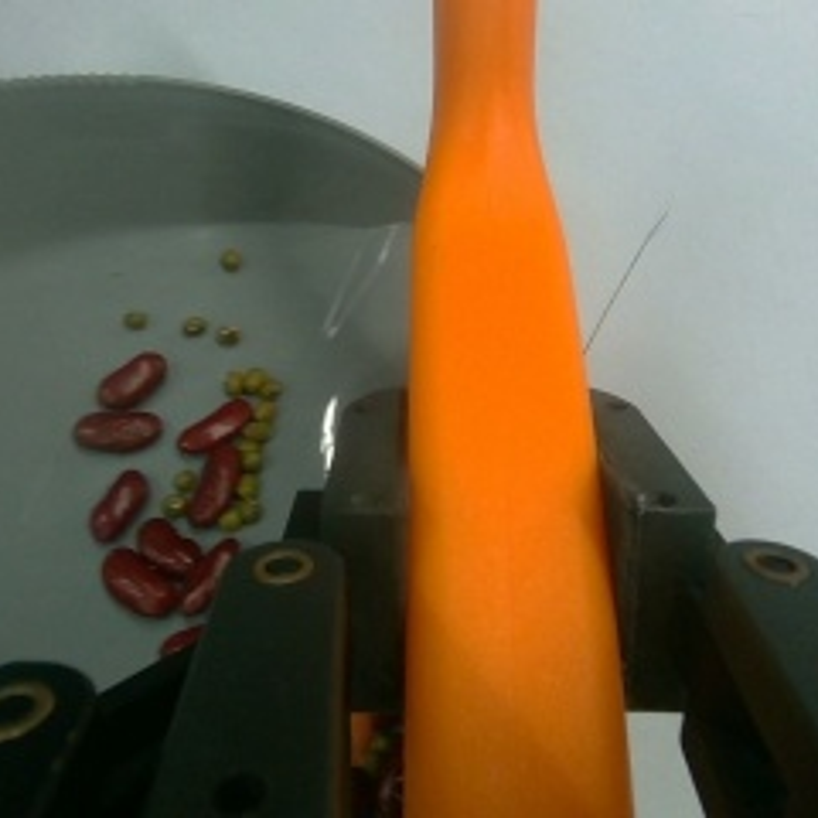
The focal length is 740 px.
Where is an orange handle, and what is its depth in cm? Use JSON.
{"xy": [512, 676], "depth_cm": 7.3}
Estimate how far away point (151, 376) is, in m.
0.165
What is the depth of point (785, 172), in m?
0.210
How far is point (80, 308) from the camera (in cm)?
17.7
